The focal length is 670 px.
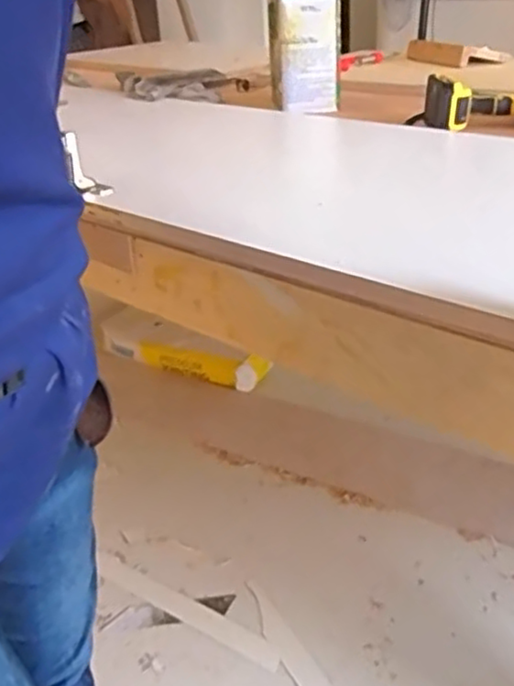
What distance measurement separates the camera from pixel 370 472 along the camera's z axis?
4.792 ft

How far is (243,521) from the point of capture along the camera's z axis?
4.556 feet

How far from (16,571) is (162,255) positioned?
0.49m

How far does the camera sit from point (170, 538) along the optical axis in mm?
1355

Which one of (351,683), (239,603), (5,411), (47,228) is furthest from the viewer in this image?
(239,603)

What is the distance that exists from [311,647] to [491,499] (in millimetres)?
492

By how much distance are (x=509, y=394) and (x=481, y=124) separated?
0.48m

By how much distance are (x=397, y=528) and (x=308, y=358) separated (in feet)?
2.07

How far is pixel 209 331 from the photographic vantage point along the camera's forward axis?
0.94 meters

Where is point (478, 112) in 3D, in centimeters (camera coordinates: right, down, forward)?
(33.0, -34.3, 96.1)

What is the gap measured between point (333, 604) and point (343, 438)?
0.45 m

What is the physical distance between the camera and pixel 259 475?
149.5 centimetres

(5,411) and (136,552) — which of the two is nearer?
(5,411)

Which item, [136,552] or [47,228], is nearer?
[47,228]

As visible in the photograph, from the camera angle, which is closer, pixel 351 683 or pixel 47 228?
pixel 47 228

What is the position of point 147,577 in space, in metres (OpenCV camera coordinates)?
(-0.196, 0.420, 1.272)

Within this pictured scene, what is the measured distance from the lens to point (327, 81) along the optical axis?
3.643 ft

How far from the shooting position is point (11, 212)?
294 mm

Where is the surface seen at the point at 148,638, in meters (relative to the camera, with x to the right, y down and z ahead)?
(-0.176, 0.484, 1.168)

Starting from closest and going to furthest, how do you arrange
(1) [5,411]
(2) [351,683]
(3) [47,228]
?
(3) [47,228]
(1) [5,411]
(2) [351,683]

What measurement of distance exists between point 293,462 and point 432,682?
1.785 ft

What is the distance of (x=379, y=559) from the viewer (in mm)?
1273

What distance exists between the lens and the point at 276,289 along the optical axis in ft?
2.75
